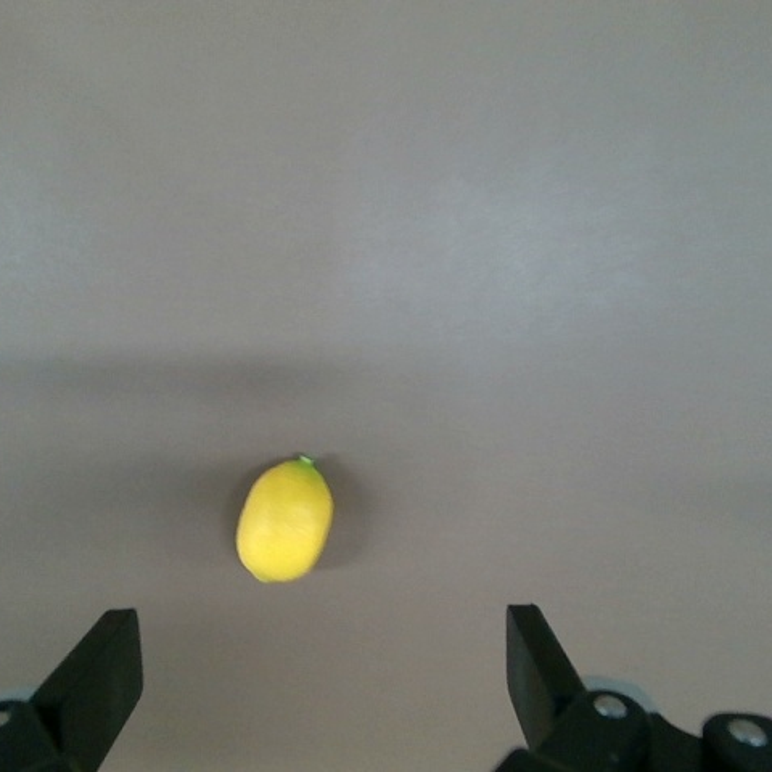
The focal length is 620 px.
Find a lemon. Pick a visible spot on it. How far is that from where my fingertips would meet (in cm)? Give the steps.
Where the fingertips would meet: at (324, 615), depth: about 16.4 cm
Lemon: at (288, 507), depth: about 41.9 cm
Ahead = object depth - fingertip depth = 41.9 - 16.4 = 25.5 cm
Right of the fingertips: about -4.1 cm
Down from the fingertips: about 2.0 cm
Total distance = sqrt(ahead^2 + right^2 + down^2) = sqrt(25.5^2 + (-4.1)^2 + 2.0^2) = 25.9 cm
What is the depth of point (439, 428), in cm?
46.5
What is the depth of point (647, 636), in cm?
48.0
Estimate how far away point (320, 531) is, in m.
0.43
